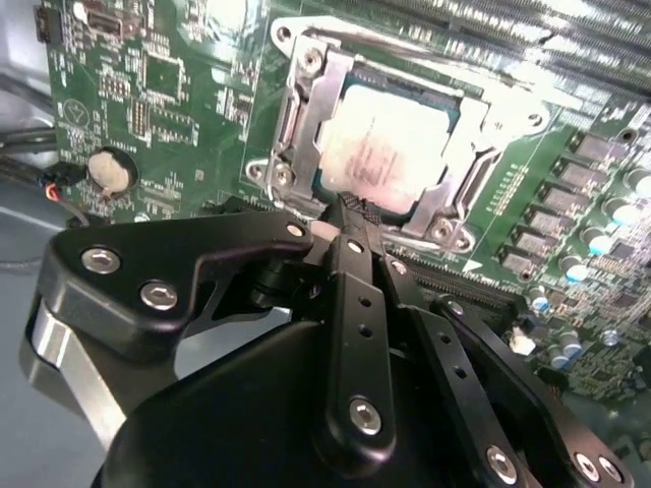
Question: I need the actual distance from the cpu cover near 305,113 to point 342,363, not the on-screen one. I need it in centimetres.
Answer: approx. 10.6 centimetres

Question: How far is point 470,464 located from point 410,196 in centimetres?
Answer: approx. 11.0 centimetres

Question: dist point 554,53 to point 458,331 in centimetres?
Answer: approx. 9.6 centimetres

Question: How far does the camera sit from the cpu cover near 305,113 in centimetres?
Answer: approx. 15.0 centimetres

Question: Report the depth value at point 470,464. I need it in centimetres.
Answer: approx. 6.3 centimetres

